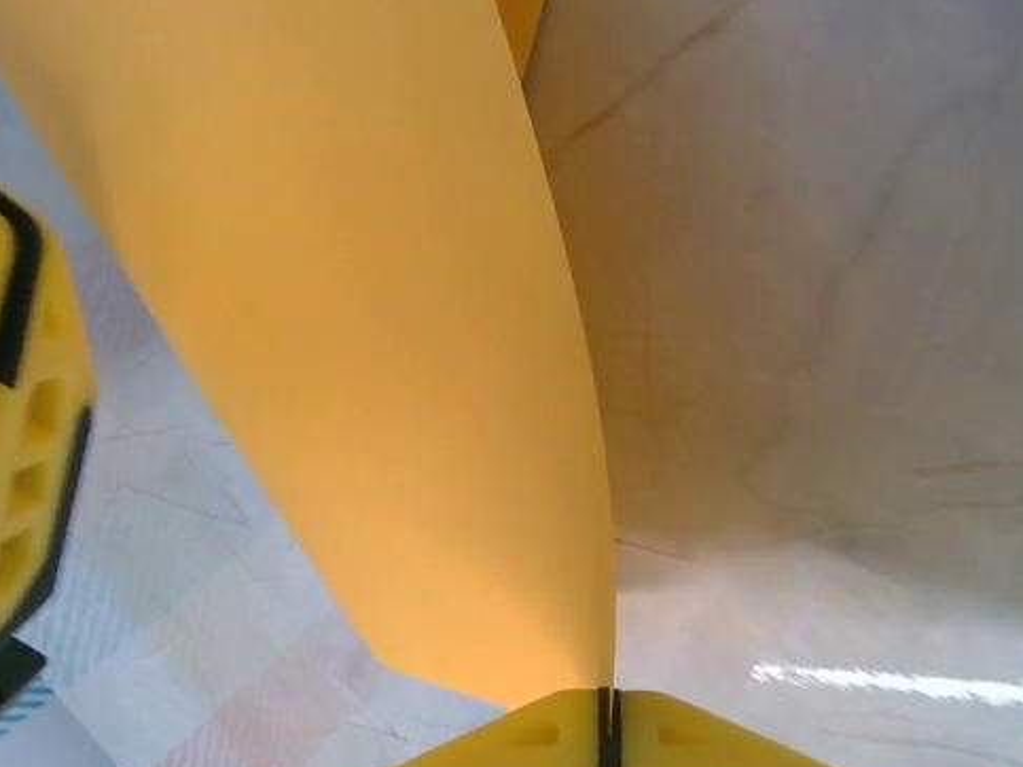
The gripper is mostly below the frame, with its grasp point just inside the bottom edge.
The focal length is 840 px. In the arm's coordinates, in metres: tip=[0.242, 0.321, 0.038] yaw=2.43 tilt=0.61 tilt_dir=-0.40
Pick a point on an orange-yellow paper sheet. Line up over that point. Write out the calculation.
Orange-yellow paper sheet: at (276, 100)
Going straight down, the gripper lands at: (722, 583)
Error right in the picture ≈ -0.061 m
Error up in the picture ≈ 0.056 m
Picture right, in the arm's axes = (cos(yaw), sin(yaw)) = (cos(2.43), sin(2.43)) = (-0.757, 0.653)
Picture up, in the arm's axes = (-sin(yaw), cos(yaw)) = (-0.653, -0.757)
Move = error right * picture right + error up * picture up = -0.061 * (-0.757, 0.653) + 0.056 * (-0.653, -0.757) = (0.010, -0.082) m
Goal = tip + move = (0.242, 0.321) + (0.010, -0.082) = (0.252, 0.239) m
Length of the move = sqrt(0.010^2 + (-0.082)^2) = 0.083 m
Lined up to begin with (within 0.02 m)? 0.083 >= 0.02, so no
